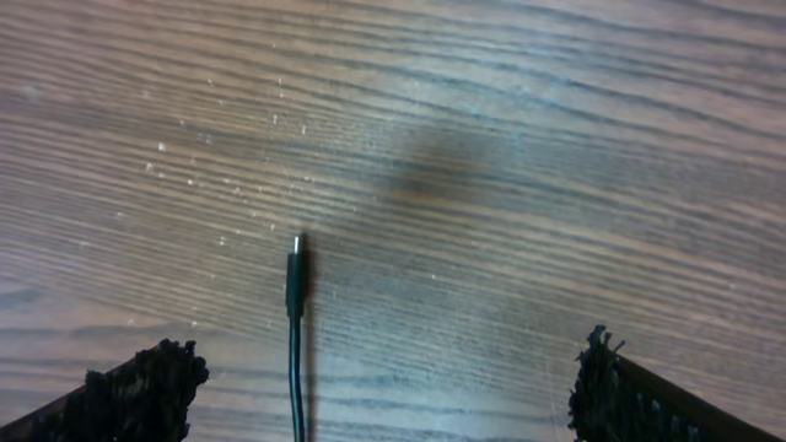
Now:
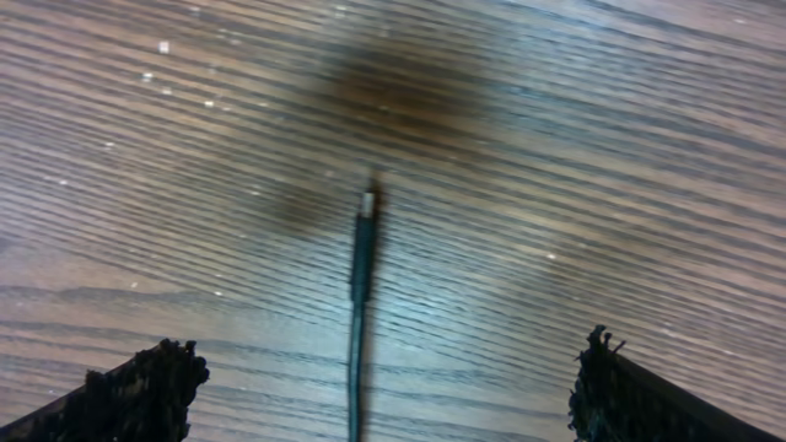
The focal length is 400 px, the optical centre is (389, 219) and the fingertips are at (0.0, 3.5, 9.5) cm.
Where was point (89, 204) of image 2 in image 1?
[101, 259]
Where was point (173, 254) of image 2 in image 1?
[161, 294]
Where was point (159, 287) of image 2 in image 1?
[149, 322]
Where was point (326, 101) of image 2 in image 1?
[267, 176]
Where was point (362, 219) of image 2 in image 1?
[293, 255]
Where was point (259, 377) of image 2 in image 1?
[226, 395]
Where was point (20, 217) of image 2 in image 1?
[49, 273]
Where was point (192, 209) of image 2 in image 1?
[176, 258]
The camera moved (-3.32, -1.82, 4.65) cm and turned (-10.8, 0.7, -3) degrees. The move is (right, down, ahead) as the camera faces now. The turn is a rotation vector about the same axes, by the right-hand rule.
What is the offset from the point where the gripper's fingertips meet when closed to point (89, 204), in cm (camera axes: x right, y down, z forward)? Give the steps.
In image 1: (101, 259)
Lens distortion: small
Corrected for the turn = (101, 259) rotated by (10.8, -0.7, 3) degrees = (93, 168)
Parallax in y = 168 - 204 = -36 px
Pixels from centre = 168 - 219 = -51 px
Depth = (focal length * move down - pixels from centre * move ahead) / parallax = (400 * (-1.82) - (-51) * 4.65) / (-36) = (-728 - (-237.15)) / (-36) = -490.85 / (-36) = 13.6 cm
Right of the camera ~ -10.4 cm
Down from the camera ~ -0.5 cm
Offset = (right, down, depth) - fingertips = (-10.4, -0.5, 13.6) - (0.0, 3.5, 9.5) = (-10.4, -4.0, 4.1) cm
Between the fingers? no
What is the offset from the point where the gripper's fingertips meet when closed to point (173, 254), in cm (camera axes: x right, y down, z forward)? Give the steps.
In image 1: (161, 294)
Lens distortion: small
Corrected for the turn = (161, 294) rotated by (10.8, -0.7, 3) degrees = (156, 206)
Parallax in y = 206 - 254 = -48 px
Pixels from centre = 206 - 219 = -13 px
Depth = (focal length * move down - pixels from centre * move ahead) / parallax = (400 * (-1.82) - (-13) * 4.65) / (-48) = (-728 - (-60.45)) / (-48) = -667.55 / (-48) = 13.9 cm
Right of the camera = (x - centre x) * depth / focal length = (173 - 389) * 13.9 / 400 = -7.5 cm
Down from the camera = (y - centre y) * depth / focal length = (254 - 219) * 13.9 / 400 = 1.2 cm
Offset = (right, down, depth) - fingertips = (-7.5, 1.2, 13.9) - (0.0, 3.5, 9.5) = (-7.5, -2.3, 4.4) cm
Between the fingers? no
